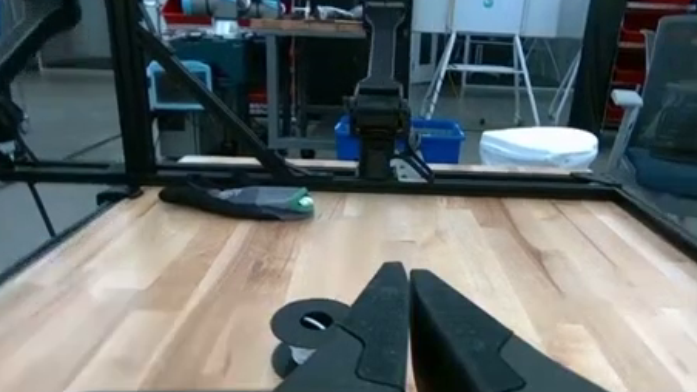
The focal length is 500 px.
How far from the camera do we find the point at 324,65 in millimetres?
3360

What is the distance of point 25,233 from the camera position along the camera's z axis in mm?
2426

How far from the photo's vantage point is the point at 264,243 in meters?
0.585

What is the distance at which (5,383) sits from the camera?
351mm

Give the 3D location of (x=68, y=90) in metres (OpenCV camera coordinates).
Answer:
(-3.111, -1.174, 5.623)

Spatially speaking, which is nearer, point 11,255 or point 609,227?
point 609,227

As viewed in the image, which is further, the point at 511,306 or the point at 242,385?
the point at 511,306

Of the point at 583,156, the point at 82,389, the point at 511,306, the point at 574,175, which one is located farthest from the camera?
the point at 583,156

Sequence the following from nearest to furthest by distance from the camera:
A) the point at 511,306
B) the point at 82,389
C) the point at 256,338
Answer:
the point at 82,389 < the point at 256,338 < the point at 511,306

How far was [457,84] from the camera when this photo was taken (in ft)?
17.716

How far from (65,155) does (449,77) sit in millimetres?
3696

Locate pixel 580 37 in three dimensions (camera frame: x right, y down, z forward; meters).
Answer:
(2.285, -1.554, 4.854)

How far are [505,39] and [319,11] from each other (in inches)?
119.72

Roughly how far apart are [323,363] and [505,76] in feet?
18.686

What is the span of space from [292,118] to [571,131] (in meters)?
1.690

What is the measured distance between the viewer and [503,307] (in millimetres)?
457

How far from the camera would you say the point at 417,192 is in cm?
76.0

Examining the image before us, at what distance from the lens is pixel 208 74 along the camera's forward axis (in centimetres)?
245.7

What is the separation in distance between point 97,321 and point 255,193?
28.4cm

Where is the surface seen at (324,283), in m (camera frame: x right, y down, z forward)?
(-0.023, 0.086, 0.496)

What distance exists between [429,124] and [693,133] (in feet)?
3.750

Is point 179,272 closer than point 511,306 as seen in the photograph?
No

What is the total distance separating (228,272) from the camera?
1.685 ft
